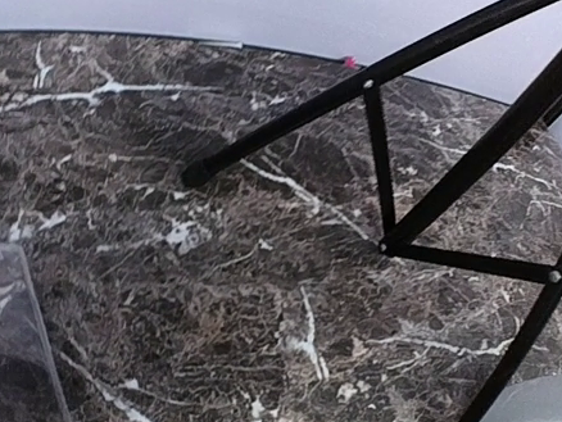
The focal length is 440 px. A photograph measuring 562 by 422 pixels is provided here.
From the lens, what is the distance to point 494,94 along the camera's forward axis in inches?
27.52

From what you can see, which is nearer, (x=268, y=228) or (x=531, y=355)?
(x=268, y=228)

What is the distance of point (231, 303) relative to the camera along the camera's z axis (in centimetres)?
29.1

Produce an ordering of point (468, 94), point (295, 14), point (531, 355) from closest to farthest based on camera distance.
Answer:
point (531, 355), point (295, 14), point (468, 94)

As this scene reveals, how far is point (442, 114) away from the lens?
558mm

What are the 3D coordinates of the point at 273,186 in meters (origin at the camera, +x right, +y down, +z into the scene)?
(-0.006, -0.020, 0.367)

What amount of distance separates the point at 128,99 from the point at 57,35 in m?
0.12

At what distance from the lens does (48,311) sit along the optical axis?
0.24 metres

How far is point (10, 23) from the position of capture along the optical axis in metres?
0.38

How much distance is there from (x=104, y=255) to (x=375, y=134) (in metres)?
0.20

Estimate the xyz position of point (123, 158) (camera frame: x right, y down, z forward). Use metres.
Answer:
(-0.122, -0.042, 0.326)

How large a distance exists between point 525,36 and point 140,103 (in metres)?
0.59

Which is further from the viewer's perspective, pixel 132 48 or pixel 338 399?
pixel 132 48

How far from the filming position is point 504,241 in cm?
45.5

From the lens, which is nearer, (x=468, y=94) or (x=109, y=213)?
(x=109, y=213)

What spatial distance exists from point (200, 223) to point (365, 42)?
1.201 ft

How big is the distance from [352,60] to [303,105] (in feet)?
1.10

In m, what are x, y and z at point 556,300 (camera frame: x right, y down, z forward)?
(0.160, 0.049, 0.217)

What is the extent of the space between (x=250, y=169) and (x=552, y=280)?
9.67 inches

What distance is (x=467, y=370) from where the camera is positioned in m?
0.33

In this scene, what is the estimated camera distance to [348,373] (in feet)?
0.96

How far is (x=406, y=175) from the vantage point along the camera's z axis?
17.55 inches

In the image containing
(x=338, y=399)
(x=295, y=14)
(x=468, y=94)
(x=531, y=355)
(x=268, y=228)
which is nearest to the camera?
(x=338, y=399)
